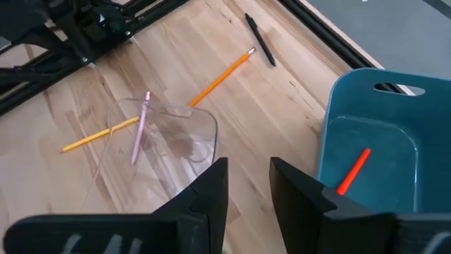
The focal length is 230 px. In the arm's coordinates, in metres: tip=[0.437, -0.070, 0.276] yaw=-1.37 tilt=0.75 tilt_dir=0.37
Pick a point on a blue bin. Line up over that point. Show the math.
Blue bin: pixel (331, 141)
Where the gripper would land: (263, 202)
Error right in the image ~ 0.121 m
Error up in the image ~ 0.099 m
Image right, in the arm's axes = (cos(yaw), sin(yaw)) = (cos(-1.37), sin(-1.37)) = (0.199, -0.980)
Image up, in the arm's axes = (-sin(yaw), cos(yaw)) = (0.980, 0.199)
Move = error right * image right + error up * image up = 0.121 * (0.199, -0.980) + 0.099 * (0.980, 0.199) = (0.121, -0.099) m
Goal = tip + move = (0.437, -0.070) + (0.121, -0.099) = (0.558, -0.169) m
Length of the move = sqrt(0.121**2 + (-0.099)**2) = 0.156 m
Already lined up (within 0.02 m)? 0.156 >= 0.02, so no
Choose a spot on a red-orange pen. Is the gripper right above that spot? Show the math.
Red-orange pen: pixel (352, 171)
Where the gripper would land: (263, 202)
Error right in the image ~ 0.146 m
Error up in the image ~ 0.046 m
Image right, in the arm's axes = (cos(yaw), sin(yaw)) = (cos(-1.37), sin(-1.37)) = (0.199, -0.980)
Image up, in the arm's axes = (-sin(yaw), cos(yaw)) = (0.980, 0.199)
Move = error right * image right + error up * image up = 0.146 * (0.199, -0.980) + 0.046 * (0.980, 0.199) = (0.074, -0.134) m
Goal = tip + move = (0.437, -0.070) + (0.074, -0.134) = (0.511, -0.204) m
Length of the move = sqrt(0.074**2 + (-0.134)**2) = 0.153 m
Lined up (within 0.02 m)? 0.153 >= 0.02, so no
